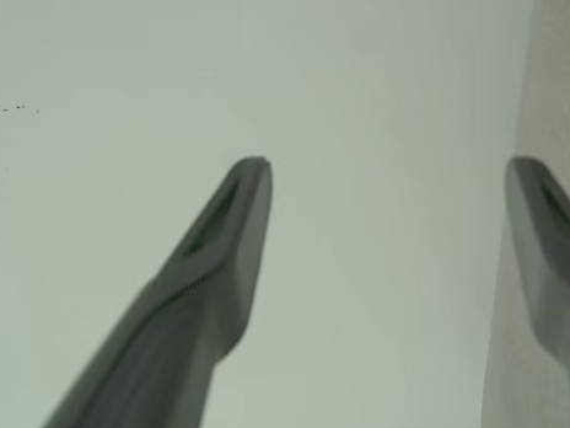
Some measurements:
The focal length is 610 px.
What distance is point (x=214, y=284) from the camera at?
Somewhere near 8.9 centimetres.
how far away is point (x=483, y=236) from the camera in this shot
About 75.5 centimetres.
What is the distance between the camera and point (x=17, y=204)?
76.4 centimetres from the camera.
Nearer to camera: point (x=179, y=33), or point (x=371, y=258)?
Point (x=179, y=33) is closer to the camera.
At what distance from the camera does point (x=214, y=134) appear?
That's 68.3 centimetres.
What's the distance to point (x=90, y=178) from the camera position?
Looks like 73.2 centimetres.
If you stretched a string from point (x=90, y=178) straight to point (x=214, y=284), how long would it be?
The distance is about 67.8 centimetres.
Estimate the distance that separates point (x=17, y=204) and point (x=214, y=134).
About 25.9 centimetres apart.
